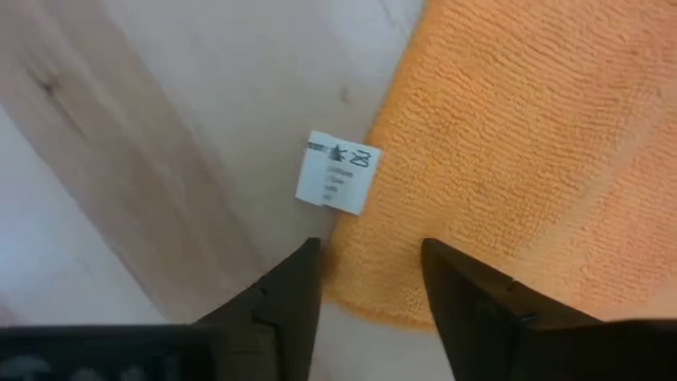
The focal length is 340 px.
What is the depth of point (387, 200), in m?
0.101
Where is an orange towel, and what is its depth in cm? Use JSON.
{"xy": [523, 133], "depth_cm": 10.0}
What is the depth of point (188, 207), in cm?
9.2
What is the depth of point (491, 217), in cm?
10.5
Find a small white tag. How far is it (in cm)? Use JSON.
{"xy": [340, 160], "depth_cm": 9.6}
